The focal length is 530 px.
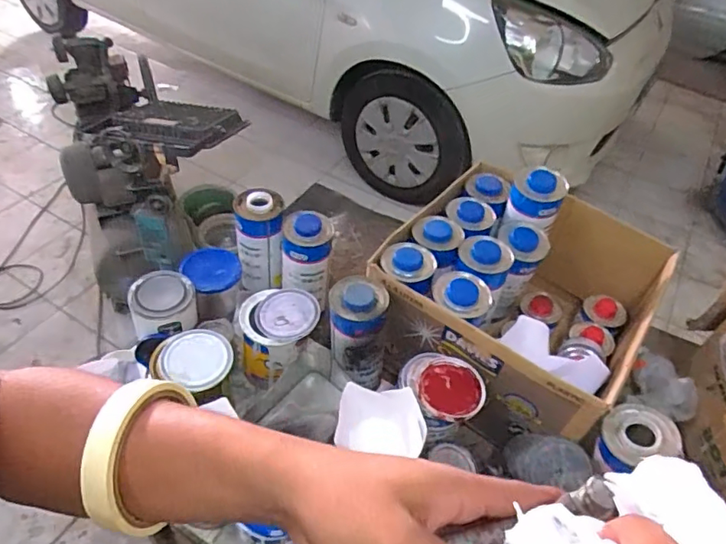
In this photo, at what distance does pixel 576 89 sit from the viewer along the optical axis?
6.769 feet

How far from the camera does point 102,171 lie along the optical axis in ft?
4.890

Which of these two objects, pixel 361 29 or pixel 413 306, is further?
pixel 361 29

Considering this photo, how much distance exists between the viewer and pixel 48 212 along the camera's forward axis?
2.265 metres

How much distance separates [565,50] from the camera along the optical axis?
6.604 feet

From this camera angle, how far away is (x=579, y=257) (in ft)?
3.211

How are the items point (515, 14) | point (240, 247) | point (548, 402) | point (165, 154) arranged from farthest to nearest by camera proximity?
1. point (515, 14)
2. point (165, 154)
3. point (240, 247)
4. point (548, 402)

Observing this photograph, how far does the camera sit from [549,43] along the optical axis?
6.568ft

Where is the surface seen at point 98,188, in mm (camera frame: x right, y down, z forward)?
(-789, -250, 1550)

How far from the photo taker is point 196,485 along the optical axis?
28.4cm

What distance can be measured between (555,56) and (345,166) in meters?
1.026

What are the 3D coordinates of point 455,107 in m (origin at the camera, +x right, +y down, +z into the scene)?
(0.361, -0.646, 2.102)

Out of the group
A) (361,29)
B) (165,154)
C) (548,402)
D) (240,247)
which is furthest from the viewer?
(361,29)

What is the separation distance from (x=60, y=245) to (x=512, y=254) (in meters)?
1.900

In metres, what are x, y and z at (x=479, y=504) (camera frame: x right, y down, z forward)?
(0.059, 0.118, 0.272)

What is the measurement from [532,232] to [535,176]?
0.092m

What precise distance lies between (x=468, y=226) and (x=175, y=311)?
1.623ft

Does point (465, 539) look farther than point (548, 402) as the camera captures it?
No

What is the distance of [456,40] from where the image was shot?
8.172 feet

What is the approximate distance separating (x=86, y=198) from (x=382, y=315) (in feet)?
4.141

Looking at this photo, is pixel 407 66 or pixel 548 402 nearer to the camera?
pixel 548 402

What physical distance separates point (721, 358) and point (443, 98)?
155.1 cm

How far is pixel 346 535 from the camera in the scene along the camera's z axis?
0.241 m
